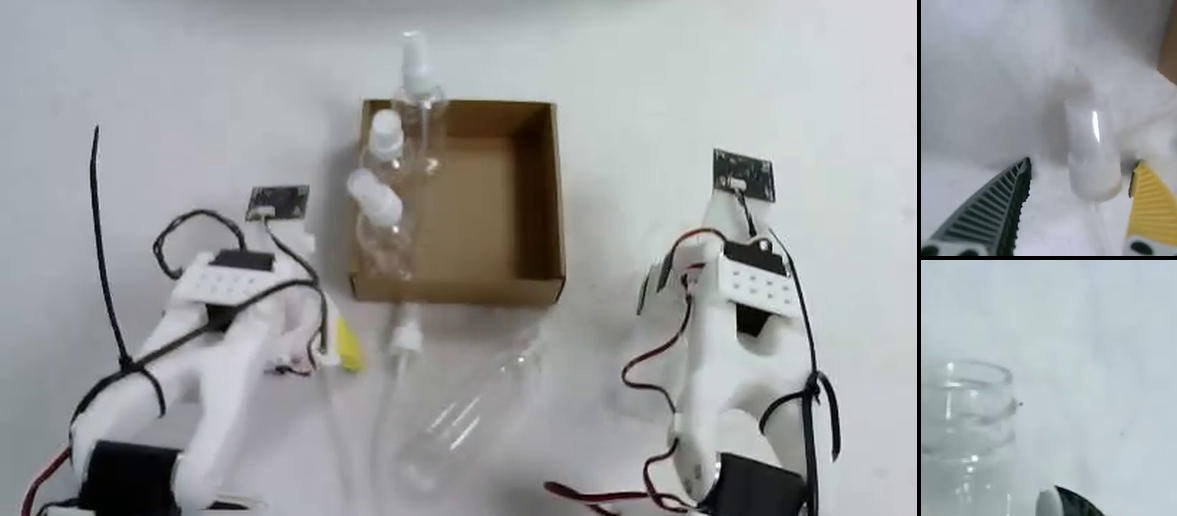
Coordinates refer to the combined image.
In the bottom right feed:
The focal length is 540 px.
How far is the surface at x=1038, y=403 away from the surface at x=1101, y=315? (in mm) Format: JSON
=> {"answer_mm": 26}
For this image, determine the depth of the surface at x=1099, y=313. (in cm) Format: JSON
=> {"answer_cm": 13.4}
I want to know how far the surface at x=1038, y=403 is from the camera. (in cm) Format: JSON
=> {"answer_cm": 13.6}
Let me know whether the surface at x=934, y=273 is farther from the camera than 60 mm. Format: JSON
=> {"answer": true}
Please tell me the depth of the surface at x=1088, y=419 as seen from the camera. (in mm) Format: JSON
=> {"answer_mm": 138}
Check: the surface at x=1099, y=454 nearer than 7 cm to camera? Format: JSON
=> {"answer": false}
